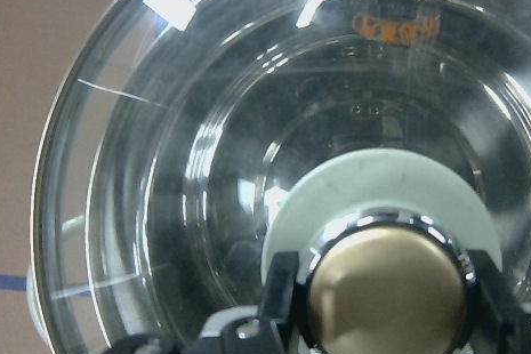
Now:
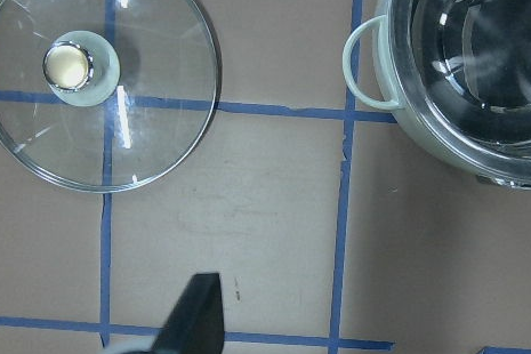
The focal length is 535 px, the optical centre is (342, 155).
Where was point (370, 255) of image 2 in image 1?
out of view
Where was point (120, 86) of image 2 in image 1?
out of view
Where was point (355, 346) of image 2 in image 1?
out of view
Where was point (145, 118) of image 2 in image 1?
out of view
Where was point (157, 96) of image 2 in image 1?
out of view
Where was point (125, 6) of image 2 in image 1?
out of view
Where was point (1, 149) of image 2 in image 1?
out of view
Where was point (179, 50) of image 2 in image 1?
out of view
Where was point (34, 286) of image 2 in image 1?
out of view
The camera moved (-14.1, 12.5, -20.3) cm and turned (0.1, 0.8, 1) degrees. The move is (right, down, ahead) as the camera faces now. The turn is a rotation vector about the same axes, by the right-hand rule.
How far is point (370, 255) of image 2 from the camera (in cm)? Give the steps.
Match in image 1: out of view, so can't triangulate
Depth by eye ≈ 54.2 cm
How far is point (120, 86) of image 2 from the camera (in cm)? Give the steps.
Match in image 1: out of view, so can't triangulate
Depth by eye ≈ 52.3 cm
